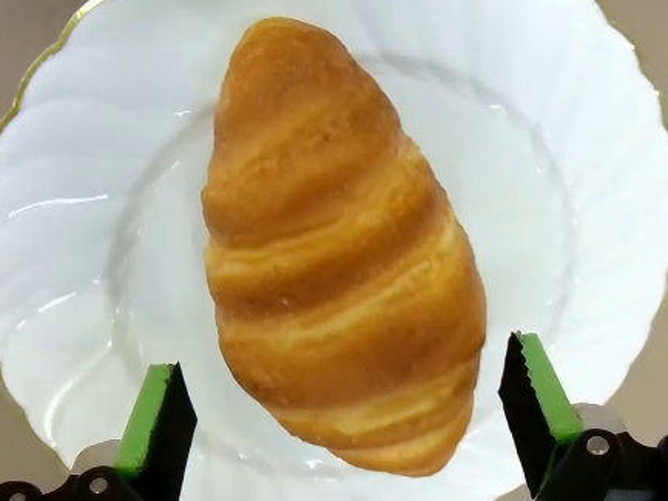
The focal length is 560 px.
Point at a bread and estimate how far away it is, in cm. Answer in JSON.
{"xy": [337, 248], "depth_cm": 11.8}
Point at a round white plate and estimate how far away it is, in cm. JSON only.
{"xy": [576, 108], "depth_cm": 14.7}
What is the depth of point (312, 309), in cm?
12.0
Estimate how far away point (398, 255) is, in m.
0.12
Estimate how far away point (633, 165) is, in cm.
15.5
